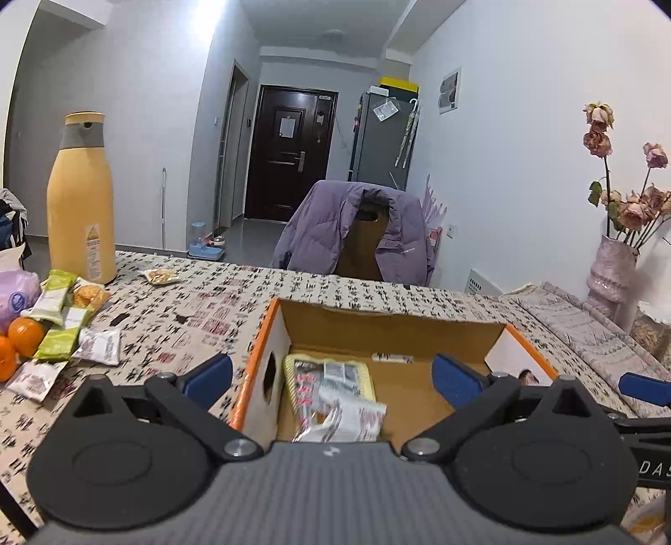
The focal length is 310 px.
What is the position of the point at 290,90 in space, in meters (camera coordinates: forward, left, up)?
(3.980, 0.629, 2.773)

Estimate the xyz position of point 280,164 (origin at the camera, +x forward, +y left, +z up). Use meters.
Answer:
(4.381, 0.782, 1.696)

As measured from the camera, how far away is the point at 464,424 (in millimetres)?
67

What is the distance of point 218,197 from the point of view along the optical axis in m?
3.459

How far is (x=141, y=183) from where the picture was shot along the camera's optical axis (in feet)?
7.553

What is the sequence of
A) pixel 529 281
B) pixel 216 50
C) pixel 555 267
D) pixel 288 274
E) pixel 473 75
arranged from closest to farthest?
pixel 288 274
pixel 555 267
pixel 529 281
pixel 473 75
pixel 216 50

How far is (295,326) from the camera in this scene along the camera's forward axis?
1.269ft

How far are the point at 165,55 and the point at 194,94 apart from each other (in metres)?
0.540

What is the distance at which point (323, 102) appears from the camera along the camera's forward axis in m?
4.086

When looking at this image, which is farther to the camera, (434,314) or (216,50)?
(216,50)

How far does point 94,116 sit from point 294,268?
0.913 m

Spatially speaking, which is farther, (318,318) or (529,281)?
(529,281)

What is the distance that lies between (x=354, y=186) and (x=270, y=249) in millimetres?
2207

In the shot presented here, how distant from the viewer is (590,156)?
2.403ft

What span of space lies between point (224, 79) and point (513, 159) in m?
2.793

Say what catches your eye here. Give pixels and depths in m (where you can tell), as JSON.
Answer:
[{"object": "yellow-edged packet", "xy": [327, 377]}, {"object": "purple jacket", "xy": [320, 230], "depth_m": 1.160}, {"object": "orange-rimmed cardboard box", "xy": [378, 331], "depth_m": 0.392}, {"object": "tall yellow bottle", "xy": [82, 201], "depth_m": 0.376}]

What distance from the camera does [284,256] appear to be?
122.1 cm

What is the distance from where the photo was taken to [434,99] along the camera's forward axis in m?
2.256
